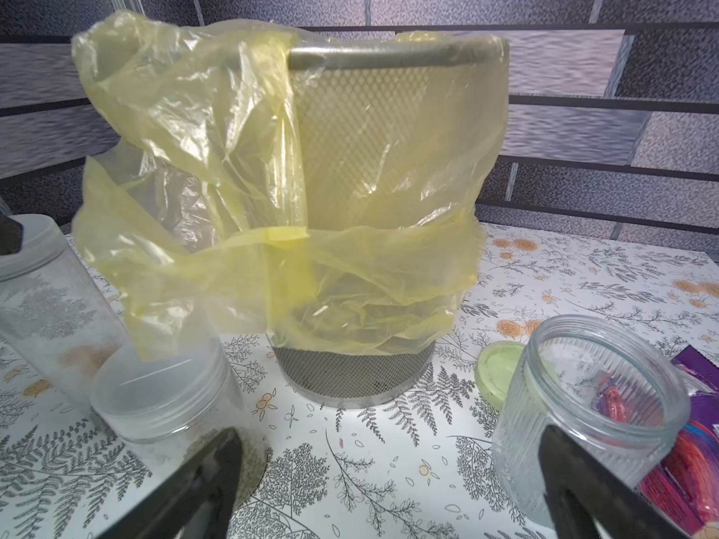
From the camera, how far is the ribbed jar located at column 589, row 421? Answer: around 0.143 metres
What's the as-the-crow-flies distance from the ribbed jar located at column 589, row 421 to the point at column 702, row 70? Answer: around 0.586 metres
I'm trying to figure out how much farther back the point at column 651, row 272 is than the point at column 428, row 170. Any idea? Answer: around 0.279 metres
